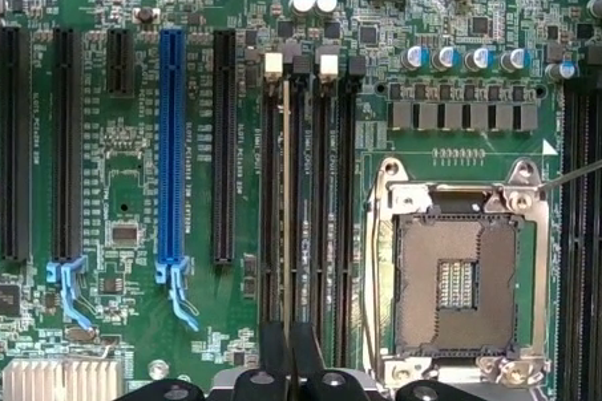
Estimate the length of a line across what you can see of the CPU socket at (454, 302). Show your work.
True size ≈ 8.0 cm
Opposite edges: (454, 375), (456, 183)
Size in pixels = √((456 − 454)² + (375 − 183)²) = 192 px
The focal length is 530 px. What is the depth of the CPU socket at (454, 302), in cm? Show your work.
Distance = focal length × true size ÷ size in pixels = 530 × 8.0 ÷ 192 = 22.1 cm
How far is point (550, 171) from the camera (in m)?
0.217
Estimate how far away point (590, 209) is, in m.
0.218
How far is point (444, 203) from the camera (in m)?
0.215
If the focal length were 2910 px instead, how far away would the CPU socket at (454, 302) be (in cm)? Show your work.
Distance = focal length × true size ÷ size in pixels = 2910 × 8.0 ÷ 192 = 121.2 cm
